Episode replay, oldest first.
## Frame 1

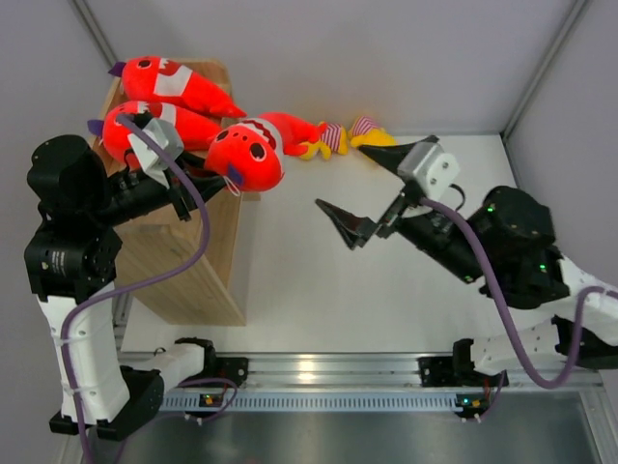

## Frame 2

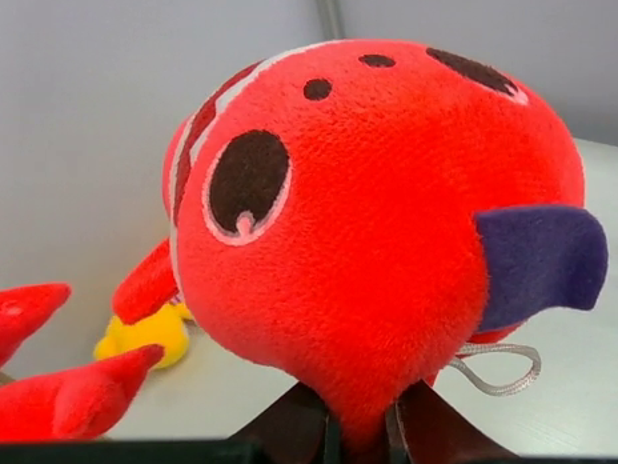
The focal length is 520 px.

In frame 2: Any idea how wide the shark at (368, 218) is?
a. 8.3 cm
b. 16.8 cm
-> a. 8.3 cm
